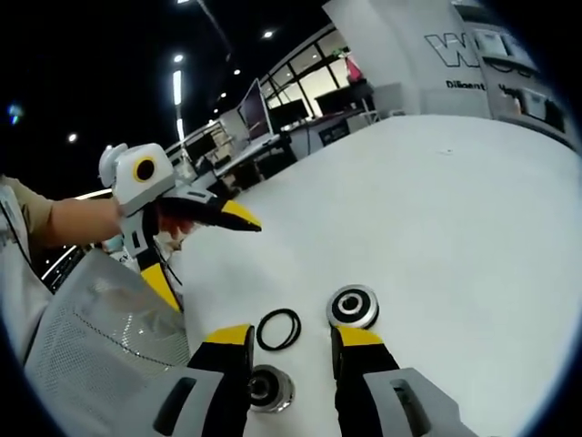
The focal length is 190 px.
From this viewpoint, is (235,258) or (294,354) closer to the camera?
(294,354)

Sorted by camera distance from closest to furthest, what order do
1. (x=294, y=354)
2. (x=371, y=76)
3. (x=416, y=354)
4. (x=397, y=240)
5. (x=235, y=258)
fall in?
(x=416, y=354) < (x=294, y=354) < (x=397, y=240) < (x=235, y=258) < (x=371, y=76)

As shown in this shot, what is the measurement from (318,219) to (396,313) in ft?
0.616

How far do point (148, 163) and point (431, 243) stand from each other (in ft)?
1.021

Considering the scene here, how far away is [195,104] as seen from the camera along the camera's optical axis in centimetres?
302.8

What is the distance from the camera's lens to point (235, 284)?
24.8cm

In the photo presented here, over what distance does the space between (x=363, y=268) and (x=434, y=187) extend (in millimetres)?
186

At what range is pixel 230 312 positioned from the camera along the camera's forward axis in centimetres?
20.8

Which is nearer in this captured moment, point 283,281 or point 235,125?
point 283,281

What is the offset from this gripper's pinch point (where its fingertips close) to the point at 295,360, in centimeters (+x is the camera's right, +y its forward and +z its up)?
(-0.2, 0.9, -4.6)

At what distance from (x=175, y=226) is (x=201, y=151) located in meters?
3.286

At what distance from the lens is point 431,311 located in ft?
0.378

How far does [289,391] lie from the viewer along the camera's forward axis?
0.351 feet

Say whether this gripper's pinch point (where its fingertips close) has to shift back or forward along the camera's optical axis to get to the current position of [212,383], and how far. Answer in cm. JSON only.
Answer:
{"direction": "back", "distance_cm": 7.7}

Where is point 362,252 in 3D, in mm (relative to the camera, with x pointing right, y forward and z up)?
(77, 203, -24)

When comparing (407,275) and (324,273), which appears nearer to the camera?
(407,275)

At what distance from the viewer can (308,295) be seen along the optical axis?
187 mm

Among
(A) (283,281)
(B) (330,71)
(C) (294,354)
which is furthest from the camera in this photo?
(B) (330,71)

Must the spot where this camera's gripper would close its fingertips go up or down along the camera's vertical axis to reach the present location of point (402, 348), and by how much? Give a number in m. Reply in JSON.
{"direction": "down", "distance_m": 0.025}

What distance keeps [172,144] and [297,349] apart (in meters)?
5.250

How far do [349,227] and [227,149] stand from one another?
415.0 cm

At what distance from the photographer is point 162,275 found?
5.44 inches

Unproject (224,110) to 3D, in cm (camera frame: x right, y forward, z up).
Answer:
(-169.0, 383.3, 294.4)

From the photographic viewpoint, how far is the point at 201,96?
2.868m

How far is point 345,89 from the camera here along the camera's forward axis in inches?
86.88

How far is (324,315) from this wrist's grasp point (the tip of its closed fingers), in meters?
0.045

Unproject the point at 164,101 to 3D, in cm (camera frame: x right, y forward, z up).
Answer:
(-229.8, 226.2, 230.3)
